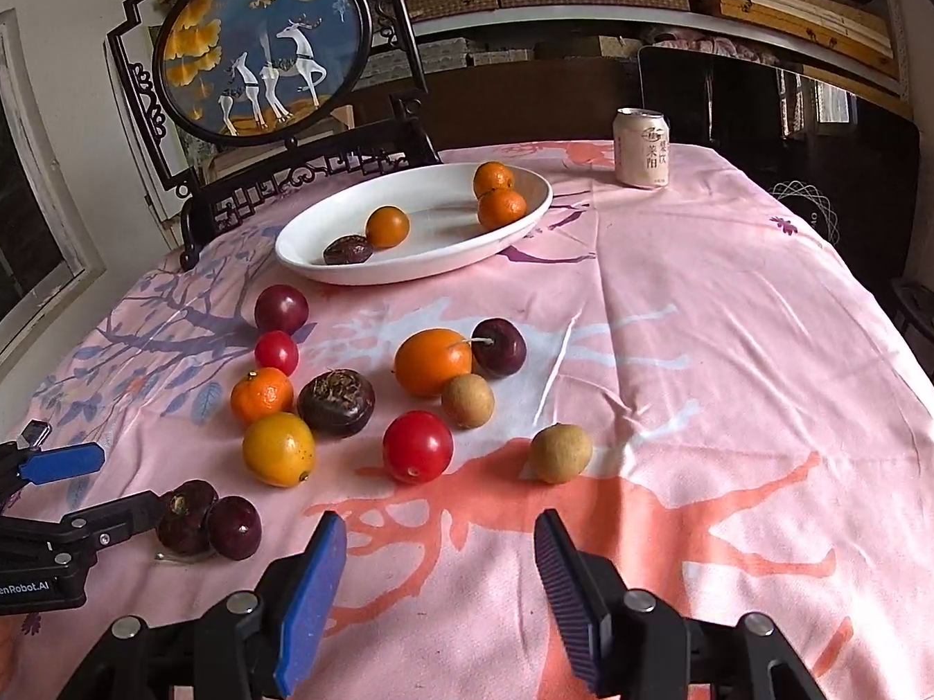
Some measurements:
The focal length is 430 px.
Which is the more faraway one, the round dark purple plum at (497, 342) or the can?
The can is deeper.
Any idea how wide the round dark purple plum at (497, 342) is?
1.1 inches, roughly.
